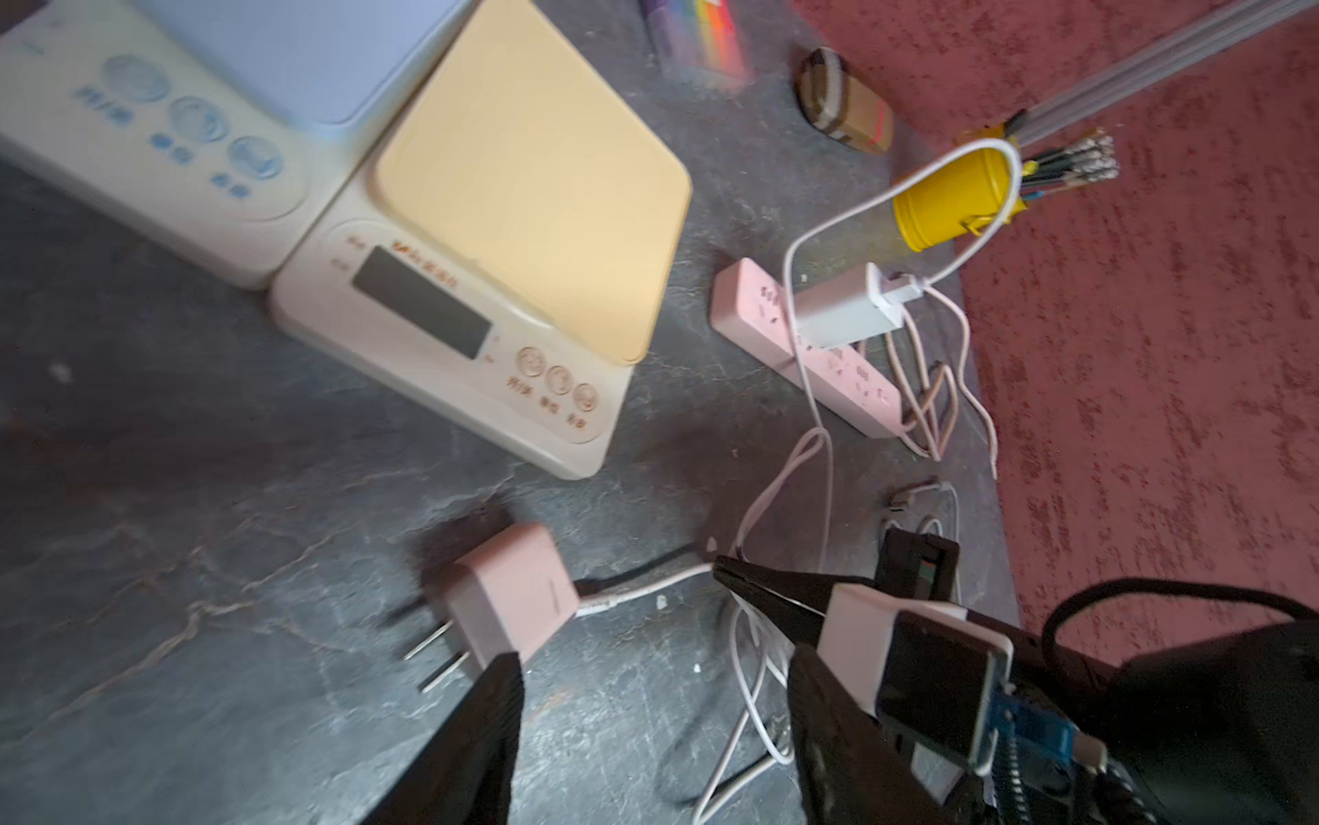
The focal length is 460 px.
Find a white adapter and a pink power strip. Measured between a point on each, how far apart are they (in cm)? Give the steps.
White adapter: pixel (849, 307), depth ≈ 29.1 cm
Pink power strip: pixel (849, 385), depth ≈ 36.6 cm
Offset across the image ≈ 5.3 cm
Depth offset = 36.6 − 29.1 = 7.5 cm
Straight-line distance = √(offset across the image² + depth offset²) = √(5.3² + 7.5²) = 9.2 cm
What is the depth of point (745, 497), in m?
0.307
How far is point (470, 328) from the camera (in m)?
0.184
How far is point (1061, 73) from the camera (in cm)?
62.9
